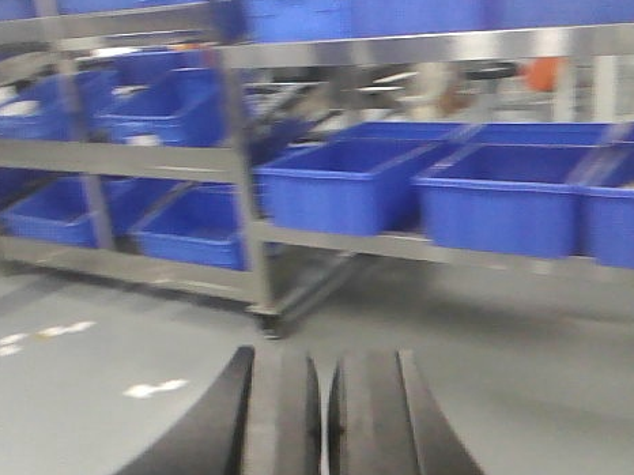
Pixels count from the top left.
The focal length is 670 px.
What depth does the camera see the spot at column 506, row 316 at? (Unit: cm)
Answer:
212.4 centimeters
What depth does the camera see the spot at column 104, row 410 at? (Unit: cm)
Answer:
181.0 centimeters
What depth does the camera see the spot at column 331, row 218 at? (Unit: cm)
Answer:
175.4 centimeters
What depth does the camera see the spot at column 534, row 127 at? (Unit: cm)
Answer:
196.1 centimeters
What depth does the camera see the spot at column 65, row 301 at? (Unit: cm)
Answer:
252.6 centimeters
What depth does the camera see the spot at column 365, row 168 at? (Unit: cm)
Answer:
210.6 centimeters
